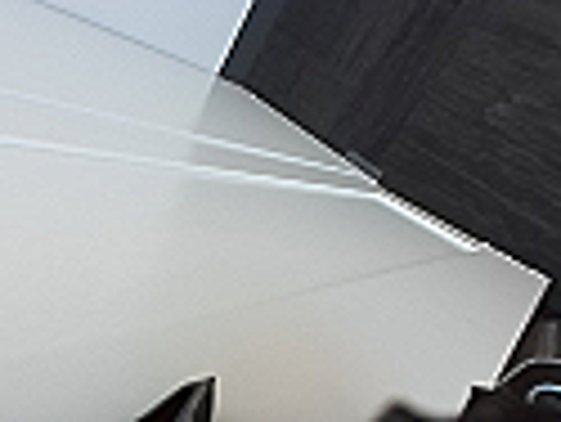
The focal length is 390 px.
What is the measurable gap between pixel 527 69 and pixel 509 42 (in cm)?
6.7

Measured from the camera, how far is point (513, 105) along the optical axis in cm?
77.2

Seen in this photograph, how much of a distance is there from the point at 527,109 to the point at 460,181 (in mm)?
178

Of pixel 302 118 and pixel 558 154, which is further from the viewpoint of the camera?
pixel 302 118

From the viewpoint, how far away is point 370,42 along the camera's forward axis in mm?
954

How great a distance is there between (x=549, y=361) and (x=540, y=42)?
0.588 metres

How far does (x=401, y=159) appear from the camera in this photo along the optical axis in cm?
89.9

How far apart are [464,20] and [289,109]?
1.508ft

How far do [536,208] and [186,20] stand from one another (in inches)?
35.32

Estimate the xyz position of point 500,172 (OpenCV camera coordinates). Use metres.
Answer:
(0.433, -0.075, 0.780)

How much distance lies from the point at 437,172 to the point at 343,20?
46.3 centimetres

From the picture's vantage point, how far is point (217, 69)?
1129 mm

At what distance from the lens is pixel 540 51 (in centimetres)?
75.0

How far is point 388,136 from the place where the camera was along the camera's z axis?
0.921m

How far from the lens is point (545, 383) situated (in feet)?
1.634

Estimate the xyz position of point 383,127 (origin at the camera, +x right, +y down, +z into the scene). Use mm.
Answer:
(242, -195, 927)

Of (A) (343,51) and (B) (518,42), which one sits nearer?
(B) (518,42)

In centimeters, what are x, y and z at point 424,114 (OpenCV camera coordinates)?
(31.7, -21.3, 87.4)

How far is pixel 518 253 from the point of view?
758 mm

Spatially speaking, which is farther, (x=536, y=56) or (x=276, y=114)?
(x=276, y=114)

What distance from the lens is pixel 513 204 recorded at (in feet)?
2.512
